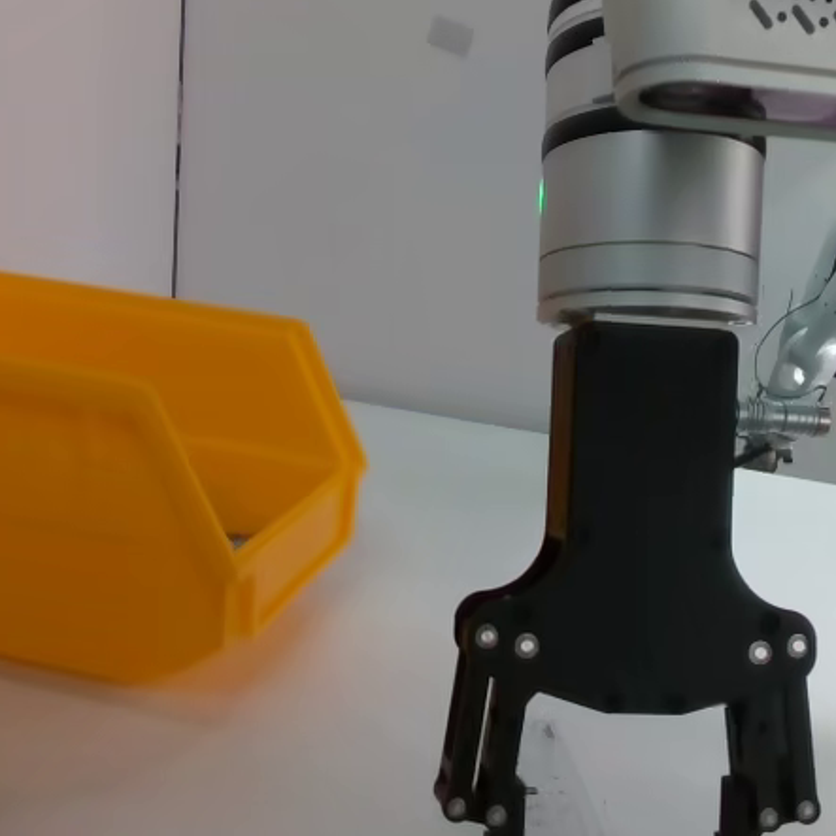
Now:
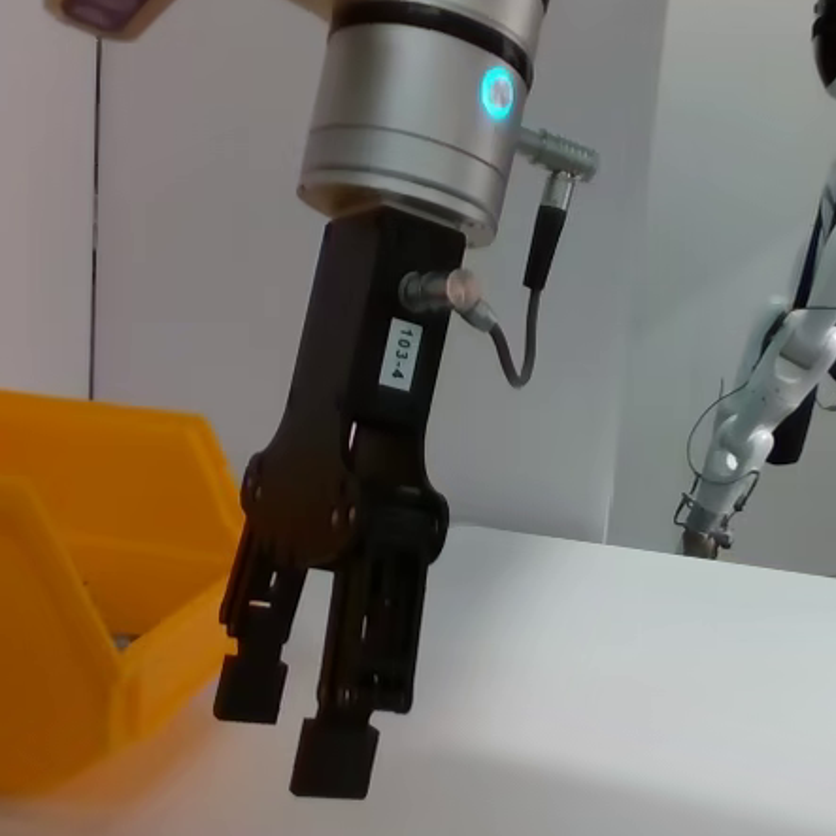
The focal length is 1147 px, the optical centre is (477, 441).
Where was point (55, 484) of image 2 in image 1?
[158, 383]
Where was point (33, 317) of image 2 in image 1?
[119, 212]
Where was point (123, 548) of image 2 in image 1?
[224, 448]
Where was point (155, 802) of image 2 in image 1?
[262, 696]
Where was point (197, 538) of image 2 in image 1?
[296, 442]
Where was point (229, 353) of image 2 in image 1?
[310, 254]
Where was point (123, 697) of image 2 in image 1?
[238, 595]
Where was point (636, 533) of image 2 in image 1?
hidden
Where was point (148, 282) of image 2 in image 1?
[231, 178]
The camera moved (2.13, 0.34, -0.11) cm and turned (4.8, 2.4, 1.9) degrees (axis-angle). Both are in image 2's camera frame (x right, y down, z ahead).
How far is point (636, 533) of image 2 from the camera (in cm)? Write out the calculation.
Match in image 1: hidden, so can't triangulate
Depth by eye ≈ 250.1 cm
